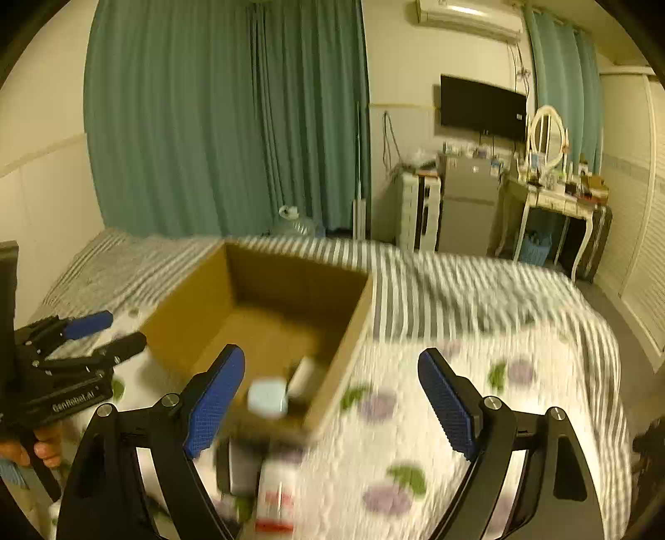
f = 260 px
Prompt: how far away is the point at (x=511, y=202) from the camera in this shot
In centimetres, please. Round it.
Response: 156 cm

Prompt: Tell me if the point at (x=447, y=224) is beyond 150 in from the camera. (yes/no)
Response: no

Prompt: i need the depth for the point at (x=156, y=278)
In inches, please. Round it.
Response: 18 in

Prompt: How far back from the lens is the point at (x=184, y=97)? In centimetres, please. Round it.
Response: 99 cm

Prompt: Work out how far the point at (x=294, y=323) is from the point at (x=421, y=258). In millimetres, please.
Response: 286 mm

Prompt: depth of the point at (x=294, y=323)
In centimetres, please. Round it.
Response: 36 cm

